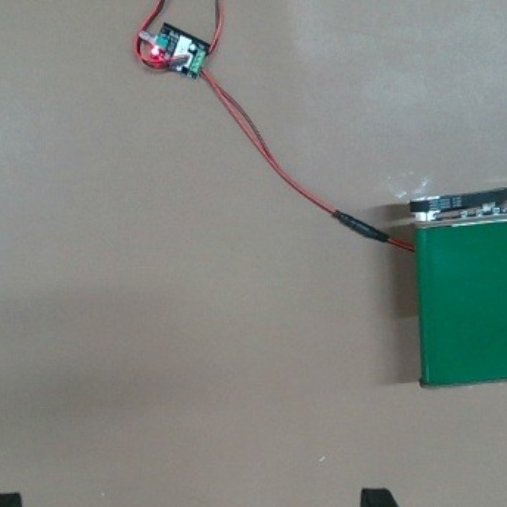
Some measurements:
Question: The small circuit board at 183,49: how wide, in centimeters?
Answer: Around 4 centimeters across.

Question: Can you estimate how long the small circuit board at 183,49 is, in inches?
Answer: My estimate is 2 inches.

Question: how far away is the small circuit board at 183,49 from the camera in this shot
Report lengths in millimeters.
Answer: That's 537 millimeters.

